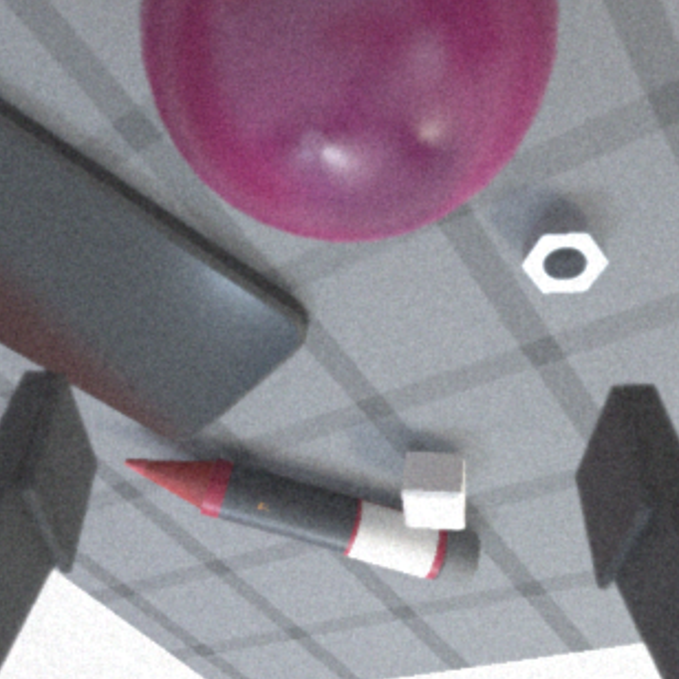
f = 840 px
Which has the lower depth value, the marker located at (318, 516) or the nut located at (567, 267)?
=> the nut
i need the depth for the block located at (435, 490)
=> approx. 0.246 metres
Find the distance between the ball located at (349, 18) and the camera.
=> approx. 0.105 metres
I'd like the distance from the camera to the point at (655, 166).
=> approx. 0.182 metres
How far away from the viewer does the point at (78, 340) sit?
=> approx. 0.234 metres
